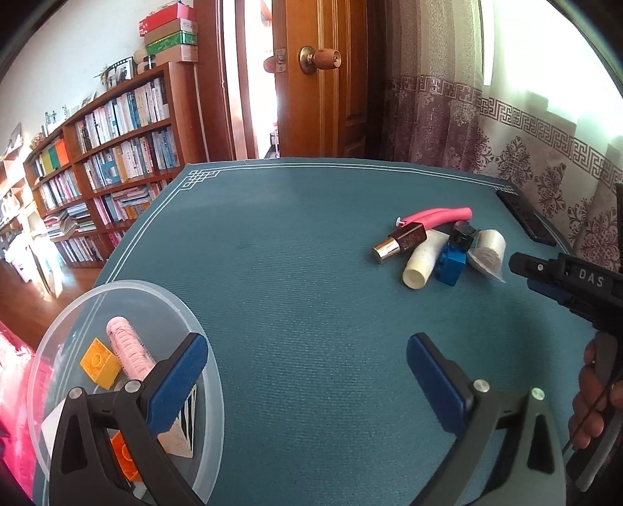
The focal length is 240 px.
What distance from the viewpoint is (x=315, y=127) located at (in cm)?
51.2

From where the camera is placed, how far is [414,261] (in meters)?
0.201

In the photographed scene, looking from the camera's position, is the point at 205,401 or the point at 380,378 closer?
the point at 205,401

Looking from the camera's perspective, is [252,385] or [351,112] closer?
[252,385]

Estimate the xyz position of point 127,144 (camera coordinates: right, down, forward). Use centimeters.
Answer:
(-89.2, -60.4, 81.9)

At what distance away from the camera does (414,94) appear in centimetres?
47.4

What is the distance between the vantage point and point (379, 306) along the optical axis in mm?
195

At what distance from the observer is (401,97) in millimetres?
529

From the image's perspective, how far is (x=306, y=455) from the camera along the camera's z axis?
0.115 meters

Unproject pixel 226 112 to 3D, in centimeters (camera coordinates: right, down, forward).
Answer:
(-38.4, -72.8, 91.7)

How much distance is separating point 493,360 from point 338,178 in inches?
13.24

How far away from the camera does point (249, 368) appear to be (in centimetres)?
15.9

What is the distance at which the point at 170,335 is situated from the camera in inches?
6.30

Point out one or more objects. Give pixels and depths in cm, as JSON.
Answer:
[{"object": "bagged white roll", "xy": [488, 250], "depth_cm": 19.2}, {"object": "blue brick", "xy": [452, 264], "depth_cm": 19.2}, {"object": "pink foam rod", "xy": [437, 215], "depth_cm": 24.0}, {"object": "pink hair roller", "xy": [127, 346], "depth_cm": 13.7}, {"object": "white tube", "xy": [421, 259], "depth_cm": 20.1}, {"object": "lipstick tube", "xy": [402, 242], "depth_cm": 21.7}]

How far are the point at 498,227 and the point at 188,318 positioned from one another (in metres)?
0.410

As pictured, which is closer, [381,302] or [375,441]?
[375,441]

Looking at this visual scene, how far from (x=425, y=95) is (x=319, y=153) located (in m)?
0.319

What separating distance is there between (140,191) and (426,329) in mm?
1366
